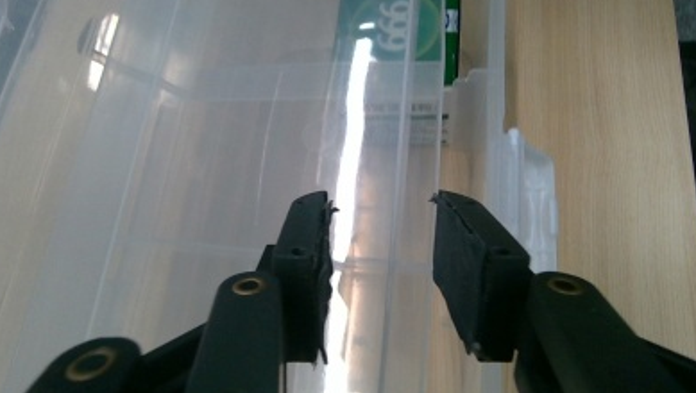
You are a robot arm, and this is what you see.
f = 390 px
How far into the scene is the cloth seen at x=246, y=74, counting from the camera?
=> I can't tell, because I don't see any cloth.
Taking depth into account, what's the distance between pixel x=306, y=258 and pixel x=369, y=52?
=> From pixel x=306, y=258 to pixel x=369, y=52 it is 0.190 m.
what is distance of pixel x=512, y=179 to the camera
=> The distance from the camera to pixel x=512, y=179 is 0.175 m.
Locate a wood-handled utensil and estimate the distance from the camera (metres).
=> I can't tell, because I don't see any wood-handled utensil.
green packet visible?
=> yep
